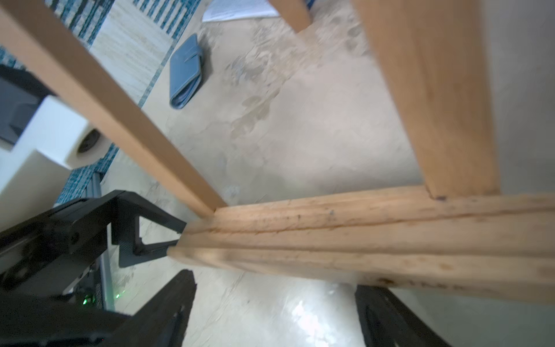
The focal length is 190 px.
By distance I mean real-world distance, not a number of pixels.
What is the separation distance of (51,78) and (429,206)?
169mm

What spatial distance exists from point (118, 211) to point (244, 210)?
123mm

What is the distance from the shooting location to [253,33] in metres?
0.26

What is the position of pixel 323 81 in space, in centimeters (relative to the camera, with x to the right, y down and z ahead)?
(4.5, -7.7, 17.8)

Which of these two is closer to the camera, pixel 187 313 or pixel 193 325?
pixel 187 313

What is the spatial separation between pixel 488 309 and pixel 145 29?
1.994ft

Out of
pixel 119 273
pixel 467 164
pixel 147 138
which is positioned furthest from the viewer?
pixel 119 273

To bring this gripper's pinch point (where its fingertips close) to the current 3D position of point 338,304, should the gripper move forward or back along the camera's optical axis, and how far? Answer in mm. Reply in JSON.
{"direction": "forward", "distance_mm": 28}

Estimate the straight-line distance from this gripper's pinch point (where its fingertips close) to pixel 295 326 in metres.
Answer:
0.06

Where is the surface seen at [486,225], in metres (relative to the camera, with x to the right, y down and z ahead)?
(0.069, 0.016, 0.063)

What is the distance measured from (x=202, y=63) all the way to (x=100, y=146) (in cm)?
24.2

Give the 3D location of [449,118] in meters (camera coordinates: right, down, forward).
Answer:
(0.057, -0.016, 0.063)

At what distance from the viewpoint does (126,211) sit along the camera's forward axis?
6.78 inches

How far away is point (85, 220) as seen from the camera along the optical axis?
5.40 inches

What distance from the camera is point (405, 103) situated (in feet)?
0.22

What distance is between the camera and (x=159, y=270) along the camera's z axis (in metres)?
0.24

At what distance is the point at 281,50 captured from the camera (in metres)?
0.22

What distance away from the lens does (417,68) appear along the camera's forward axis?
59 mm

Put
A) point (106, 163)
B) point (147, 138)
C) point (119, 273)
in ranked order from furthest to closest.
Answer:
point (106, 163) → point (119, 273) → point (147, 138)

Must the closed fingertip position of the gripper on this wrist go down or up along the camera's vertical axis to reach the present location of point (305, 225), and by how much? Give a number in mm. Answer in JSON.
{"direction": "up", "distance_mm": 25}

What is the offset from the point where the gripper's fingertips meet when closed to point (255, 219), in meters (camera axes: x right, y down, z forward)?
(-0.012, -0.023, 0.025)

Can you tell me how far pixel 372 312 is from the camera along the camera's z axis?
81 millimetres

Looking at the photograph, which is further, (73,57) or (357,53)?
(357,53)

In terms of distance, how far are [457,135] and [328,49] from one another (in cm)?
15.4

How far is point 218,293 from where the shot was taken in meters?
0.18

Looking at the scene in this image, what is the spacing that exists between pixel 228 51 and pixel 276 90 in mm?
133

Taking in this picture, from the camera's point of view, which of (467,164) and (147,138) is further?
(147,138)
